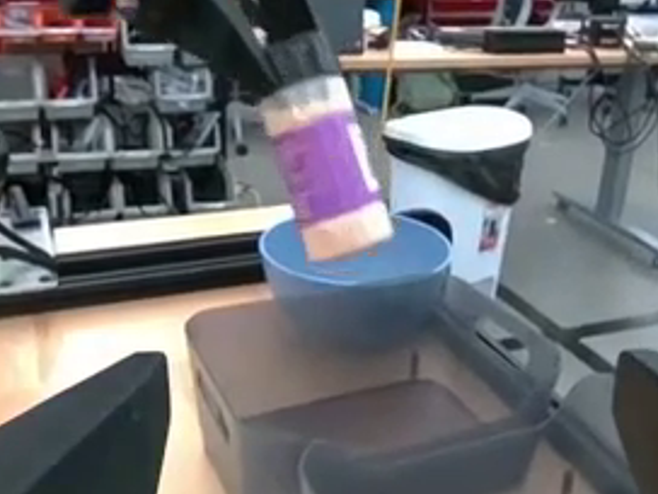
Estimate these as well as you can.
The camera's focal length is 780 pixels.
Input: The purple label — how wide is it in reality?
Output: roughly 4.2 centimetres
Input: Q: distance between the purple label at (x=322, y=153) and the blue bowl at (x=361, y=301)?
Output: It comes to 17.9 centimetres.
